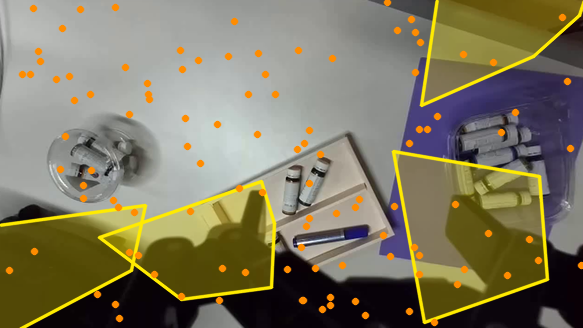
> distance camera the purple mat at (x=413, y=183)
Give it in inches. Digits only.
21.6
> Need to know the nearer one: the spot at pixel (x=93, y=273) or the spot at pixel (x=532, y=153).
spot at pixel (x=532, y=153)
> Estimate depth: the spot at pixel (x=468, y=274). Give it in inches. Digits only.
22.7
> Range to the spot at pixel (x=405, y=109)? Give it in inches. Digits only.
20.6
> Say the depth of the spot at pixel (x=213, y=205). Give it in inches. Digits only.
22.7
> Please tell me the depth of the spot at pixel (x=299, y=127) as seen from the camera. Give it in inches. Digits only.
21.6
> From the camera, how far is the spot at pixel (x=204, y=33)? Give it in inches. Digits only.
20.7
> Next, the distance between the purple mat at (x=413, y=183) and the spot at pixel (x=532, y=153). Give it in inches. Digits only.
6.8
